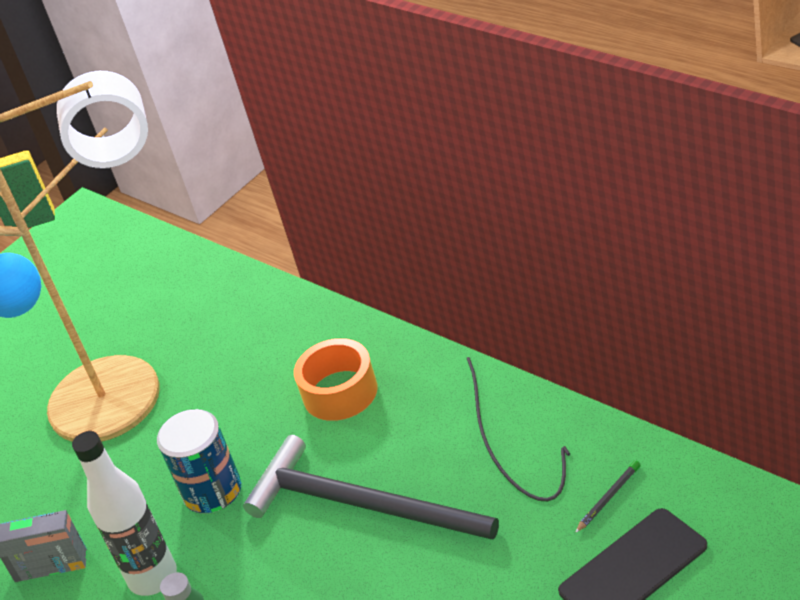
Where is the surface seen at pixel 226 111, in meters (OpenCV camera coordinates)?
(-0.388, -0.421, 3.480)

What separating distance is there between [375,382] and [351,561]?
270 millimetres

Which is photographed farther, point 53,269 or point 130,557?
point 53,269

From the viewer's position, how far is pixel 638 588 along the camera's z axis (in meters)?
1.642

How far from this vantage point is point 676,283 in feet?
7.233

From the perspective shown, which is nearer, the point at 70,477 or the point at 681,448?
the point at 681,448

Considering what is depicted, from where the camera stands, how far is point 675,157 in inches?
80.30

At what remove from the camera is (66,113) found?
1644mm

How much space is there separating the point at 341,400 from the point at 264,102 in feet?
2.775

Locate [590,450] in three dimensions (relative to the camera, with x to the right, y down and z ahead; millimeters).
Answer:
(221, 175, 1808)

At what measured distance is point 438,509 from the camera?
1755mm

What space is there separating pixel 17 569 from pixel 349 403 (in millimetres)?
439

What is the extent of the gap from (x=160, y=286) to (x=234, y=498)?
1.465 ft

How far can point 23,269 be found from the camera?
176.8 cm

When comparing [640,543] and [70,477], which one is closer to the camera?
[640,543]

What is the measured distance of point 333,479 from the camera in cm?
182.5

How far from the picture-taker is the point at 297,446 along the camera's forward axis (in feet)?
6.163
